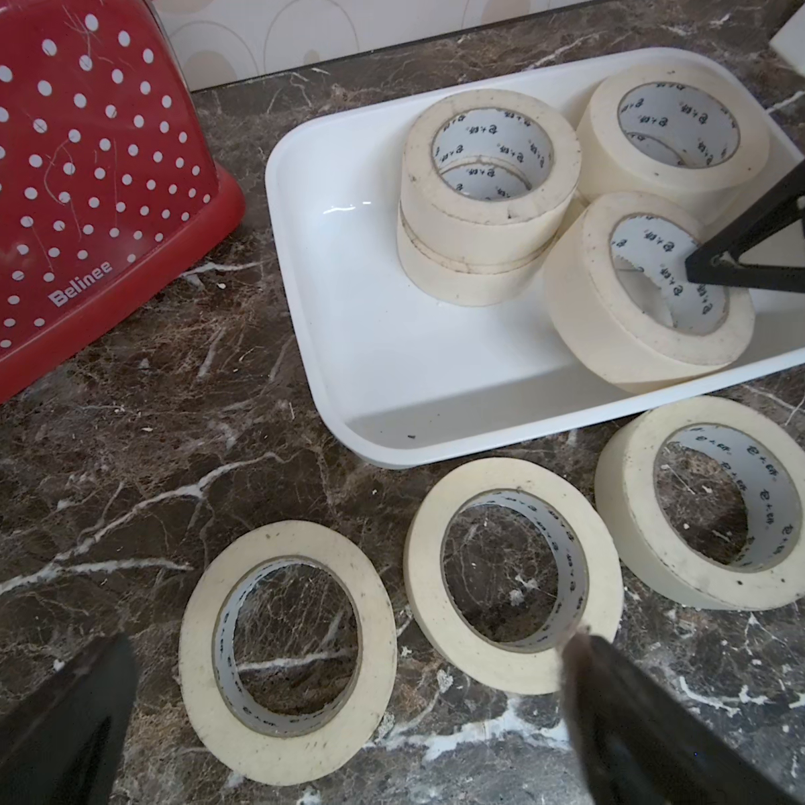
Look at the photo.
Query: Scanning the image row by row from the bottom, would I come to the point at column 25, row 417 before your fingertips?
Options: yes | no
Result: no
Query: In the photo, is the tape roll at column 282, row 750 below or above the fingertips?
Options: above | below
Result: below
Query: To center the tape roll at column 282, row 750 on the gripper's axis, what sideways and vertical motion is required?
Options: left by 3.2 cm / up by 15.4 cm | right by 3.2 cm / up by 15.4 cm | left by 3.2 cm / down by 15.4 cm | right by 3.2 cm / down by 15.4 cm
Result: left by 3.2 cm / down by 15.4 cm
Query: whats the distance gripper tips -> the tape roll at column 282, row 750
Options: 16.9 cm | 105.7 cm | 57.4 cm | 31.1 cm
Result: 16.9 cm
